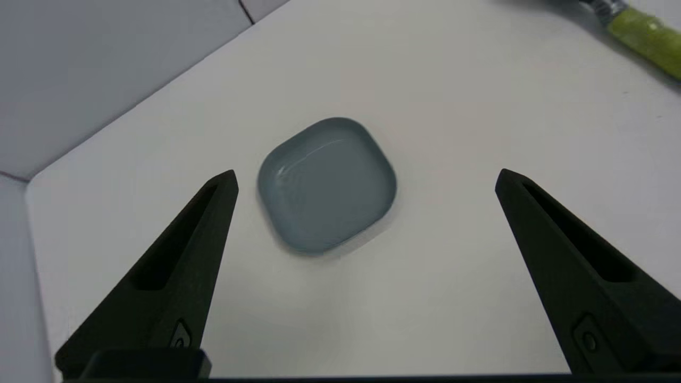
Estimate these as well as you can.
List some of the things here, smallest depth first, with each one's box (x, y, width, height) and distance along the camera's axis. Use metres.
green handled utensil: [580, 0, 101, 80]; 0.326 m
gray square plate: [258, 118, 138, 135]; 0.373 m

